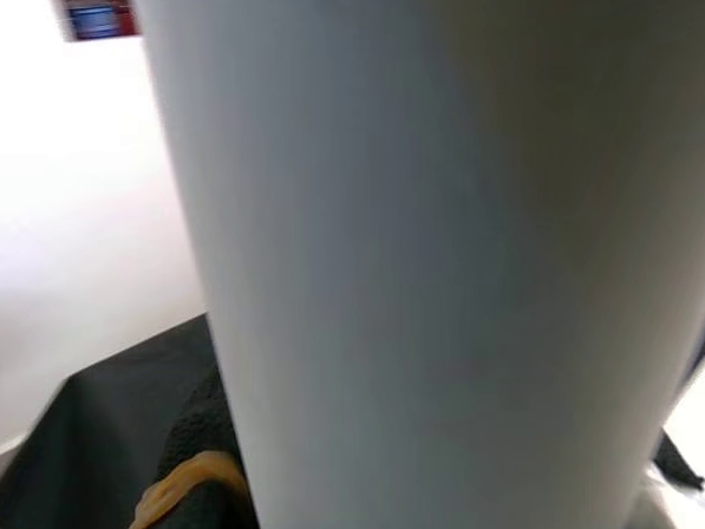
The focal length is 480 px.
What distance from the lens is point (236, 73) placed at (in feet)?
0.14

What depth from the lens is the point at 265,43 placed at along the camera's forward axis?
0.04 meters

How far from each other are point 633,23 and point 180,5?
3.7 cm

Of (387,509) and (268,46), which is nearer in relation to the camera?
(268,46)

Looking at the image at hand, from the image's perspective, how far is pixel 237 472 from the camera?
0.07 metres

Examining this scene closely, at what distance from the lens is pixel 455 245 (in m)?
0.04

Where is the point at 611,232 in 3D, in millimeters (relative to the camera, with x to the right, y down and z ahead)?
(24, -3, 44)

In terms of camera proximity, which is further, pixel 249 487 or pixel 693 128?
pixel 249 487

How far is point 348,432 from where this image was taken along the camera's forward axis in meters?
0.06

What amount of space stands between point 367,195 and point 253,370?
0.087 ft

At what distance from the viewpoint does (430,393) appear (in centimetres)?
5.1

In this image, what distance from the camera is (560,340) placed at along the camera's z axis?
0.05 m

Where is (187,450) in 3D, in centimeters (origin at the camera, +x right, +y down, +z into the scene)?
(-2.2, 2.5, 6.5)

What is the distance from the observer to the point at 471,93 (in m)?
0.04

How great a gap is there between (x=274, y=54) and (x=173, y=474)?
53mm

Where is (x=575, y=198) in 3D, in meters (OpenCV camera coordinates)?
(0.020, -0.006, 0.042)

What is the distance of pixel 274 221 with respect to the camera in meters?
0.05

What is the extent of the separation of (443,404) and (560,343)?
14mm

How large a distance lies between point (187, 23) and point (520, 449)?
56 mm

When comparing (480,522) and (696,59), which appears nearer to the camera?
(696,59)
